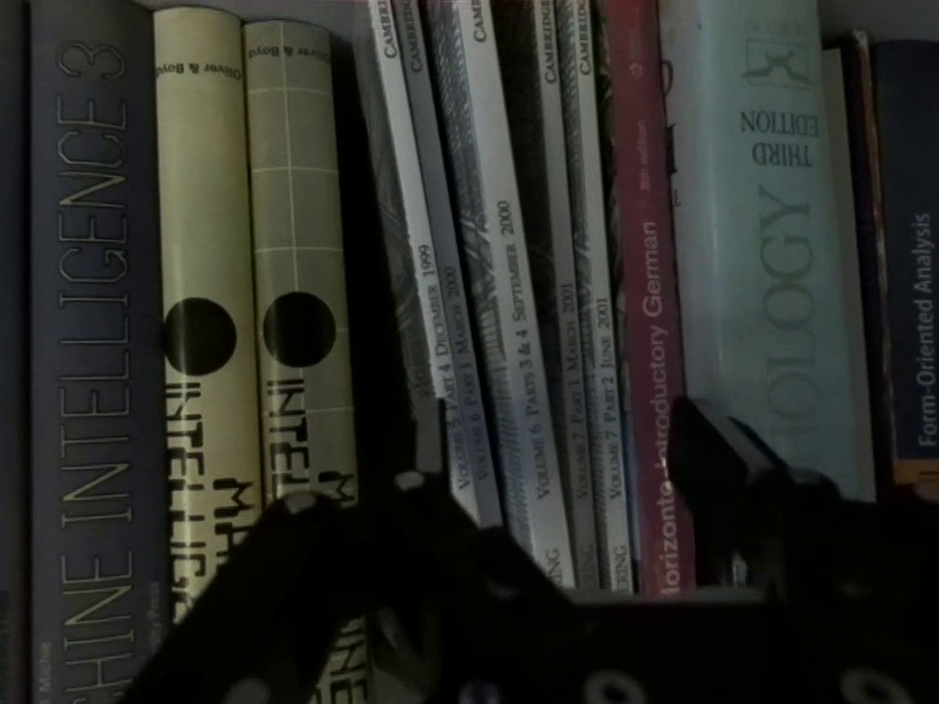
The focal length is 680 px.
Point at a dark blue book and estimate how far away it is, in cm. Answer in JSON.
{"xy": [919, 260], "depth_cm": 21.8}
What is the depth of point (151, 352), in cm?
20.4
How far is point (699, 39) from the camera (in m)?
0.179
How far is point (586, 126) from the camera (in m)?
0.179
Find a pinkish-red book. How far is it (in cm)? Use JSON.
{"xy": [651, 340], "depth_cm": 18.3}
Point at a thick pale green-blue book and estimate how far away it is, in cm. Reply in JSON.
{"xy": [787, 238], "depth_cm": 17.8}
